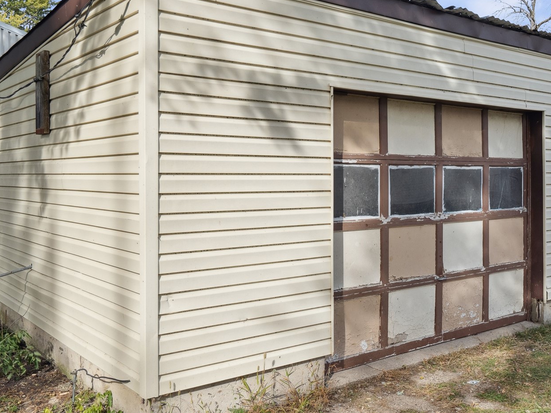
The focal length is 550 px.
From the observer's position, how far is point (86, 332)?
4396 mm

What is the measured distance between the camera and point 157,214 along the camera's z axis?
3.49 m

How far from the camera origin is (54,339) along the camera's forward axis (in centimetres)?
512

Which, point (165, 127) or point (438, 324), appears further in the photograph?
point (438, 324)

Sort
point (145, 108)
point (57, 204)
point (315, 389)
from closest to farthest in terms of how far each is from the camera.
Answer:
point (145, 108)
point (315, 389)
point (57, 204)

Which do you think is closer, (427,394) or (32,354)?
(427,394)

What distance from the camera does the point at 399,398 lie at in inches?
161

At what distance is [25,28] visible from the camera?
1100 inches

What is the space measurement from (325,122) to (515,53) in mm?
2627

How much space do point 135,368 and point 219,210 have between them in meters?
1.11

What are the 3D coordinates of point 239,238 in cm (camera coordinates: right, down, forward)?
(-23, 21, 378)

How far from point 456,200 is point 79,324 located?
3491 mm

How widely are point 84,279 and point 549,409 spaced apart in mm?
3562

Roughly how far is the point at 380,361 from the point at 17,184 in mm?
4032

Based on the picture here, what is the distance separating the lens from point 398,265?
487 cm

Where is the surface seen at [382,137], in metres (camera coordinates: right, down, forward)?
(0.94, -0.60, 4.68)

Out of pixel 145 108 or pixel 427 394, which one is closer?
pixel 145 108

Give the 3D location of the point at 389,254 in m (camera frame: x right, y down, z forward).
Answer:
(1.02, 0.43, 4.81)

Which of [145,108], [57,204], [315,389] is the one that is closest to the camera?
[145,108]

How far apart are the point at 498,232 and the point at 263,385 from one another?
3.12 meters

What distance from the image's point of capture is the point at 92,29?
4.20 m

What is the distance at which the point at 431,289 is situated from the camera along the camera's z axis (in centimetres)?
511

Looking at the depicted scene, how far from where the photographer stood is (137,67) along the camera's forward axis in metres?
3.47
